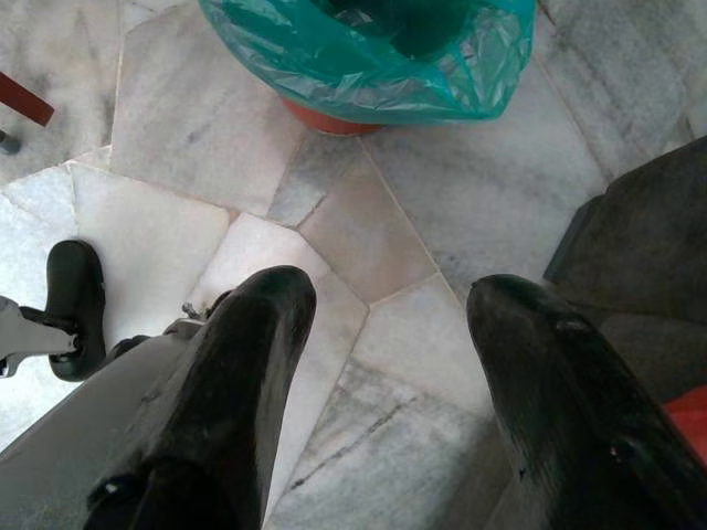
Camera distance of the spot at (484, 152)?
64.9 cm
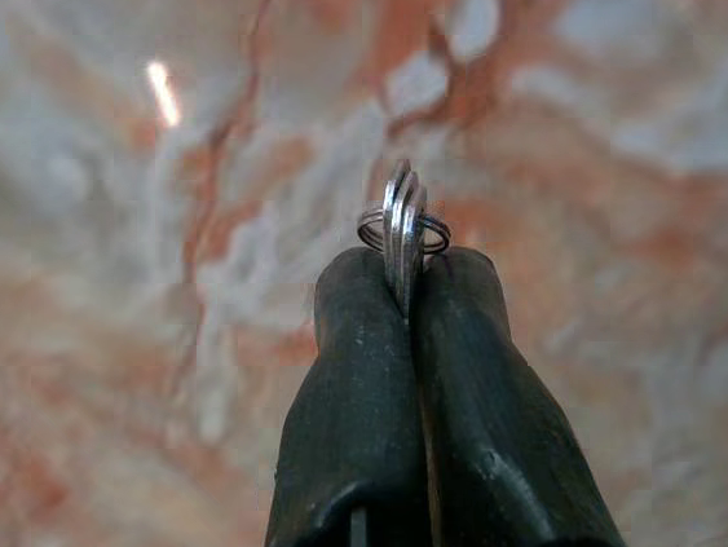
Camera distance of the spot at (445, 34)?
20.3 cm
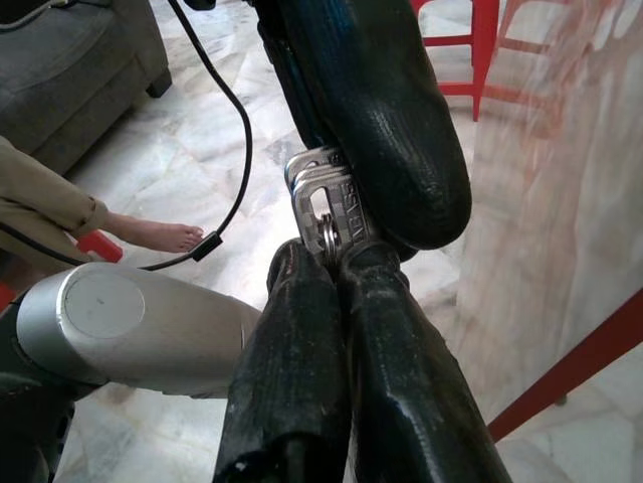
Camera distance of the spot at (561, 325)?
24.2 cm
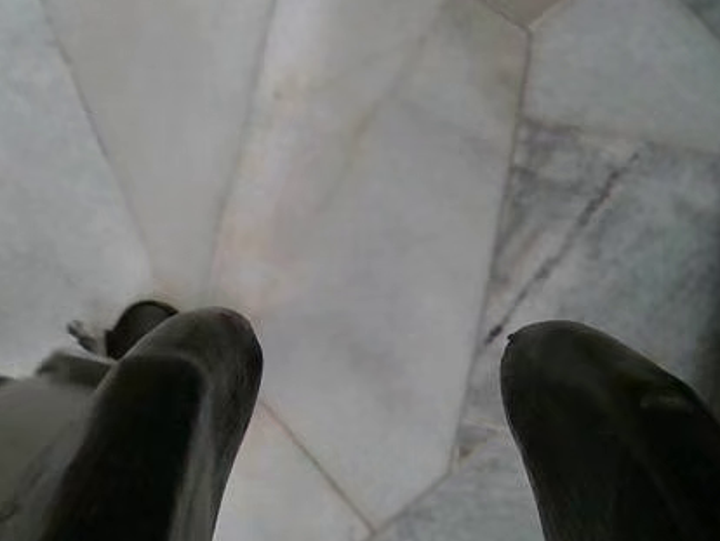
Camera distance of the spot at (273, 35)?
62.3 cm
